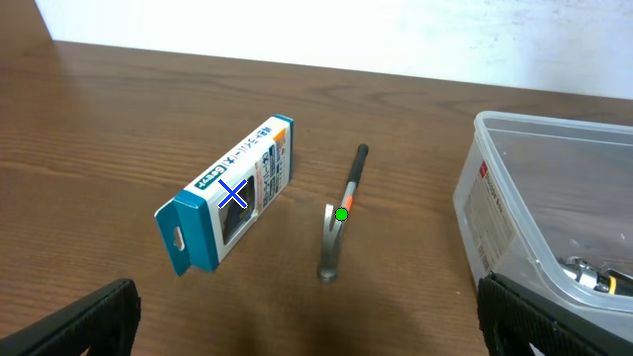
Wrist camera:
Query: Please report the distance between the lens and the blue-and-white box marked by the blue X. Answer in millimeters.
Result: 244 mm
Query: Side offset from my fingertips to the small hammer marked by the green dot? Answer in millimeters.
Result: right by 17 mm
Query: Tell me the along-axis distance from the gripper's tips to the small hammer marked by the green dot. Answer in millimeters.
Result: 133 mm
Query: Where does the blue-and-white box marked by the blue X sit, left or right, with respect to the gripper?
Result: left
